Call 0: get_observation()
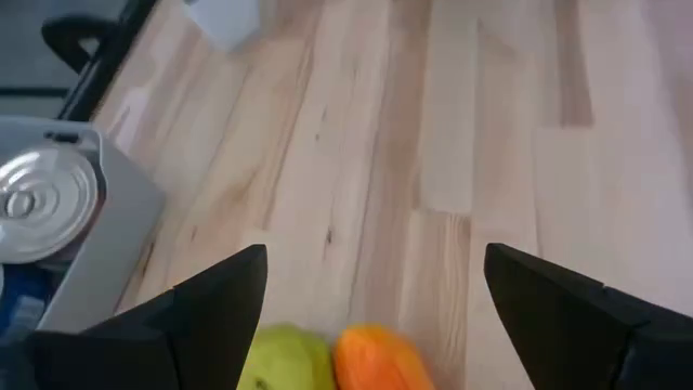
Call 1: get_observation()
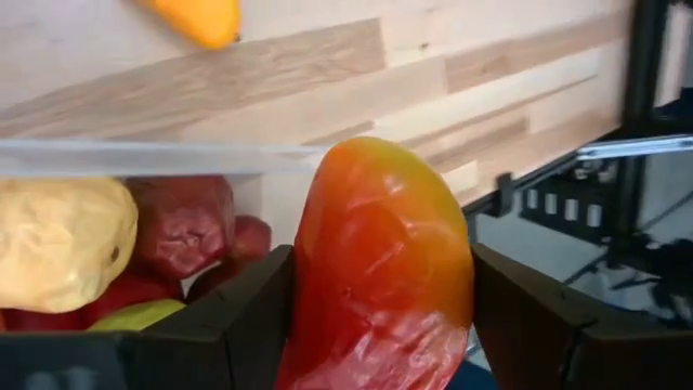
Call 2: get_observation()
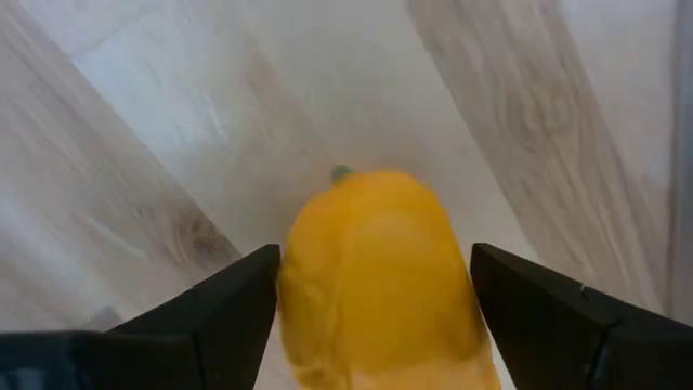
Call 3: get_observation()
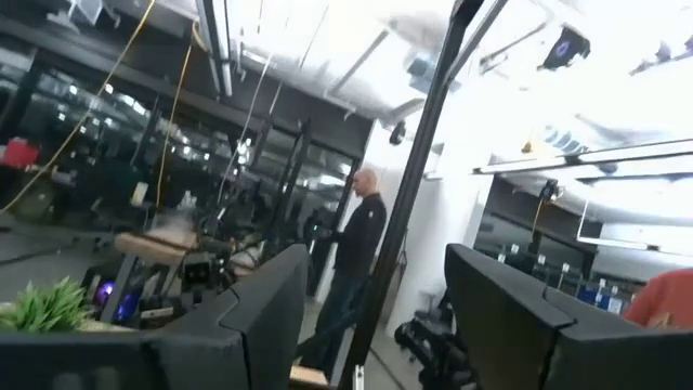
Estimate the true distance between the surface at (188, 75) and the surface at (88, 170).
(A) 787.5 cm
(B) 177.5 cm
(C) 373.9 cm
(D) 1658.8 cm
B

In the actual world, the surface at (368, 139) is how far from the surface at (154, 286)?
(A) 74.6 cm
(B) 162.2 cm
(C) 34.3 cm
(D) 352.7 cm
D

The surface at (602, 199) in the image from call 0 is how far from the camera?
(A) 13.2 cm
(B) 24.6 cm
B

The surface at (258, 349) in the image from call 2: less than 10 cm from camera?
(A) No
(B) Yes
B

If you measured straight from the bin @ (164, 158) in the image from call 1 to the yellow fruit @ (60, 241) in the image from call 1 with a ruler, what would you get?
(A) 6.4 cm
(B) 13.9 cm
B

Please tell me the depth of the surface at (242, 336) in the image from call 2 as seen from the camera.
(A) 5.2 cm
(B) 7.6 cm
B

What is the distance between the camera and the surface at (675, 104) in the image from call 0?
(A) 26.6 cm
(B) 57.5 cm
A

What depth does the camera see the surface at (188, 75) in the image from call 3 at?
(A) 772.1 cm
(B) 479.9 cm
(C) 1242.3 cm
B

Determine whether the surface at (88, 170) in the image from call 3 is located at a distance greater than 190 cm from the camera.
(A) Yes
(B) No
A

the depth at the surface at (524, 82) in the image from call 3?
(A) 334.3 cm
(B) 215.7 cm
A

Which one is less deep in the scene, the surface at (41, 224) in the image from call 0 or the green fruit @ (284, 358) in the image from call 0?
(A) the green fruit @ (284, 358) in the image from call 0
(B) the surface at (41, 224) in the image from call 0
A

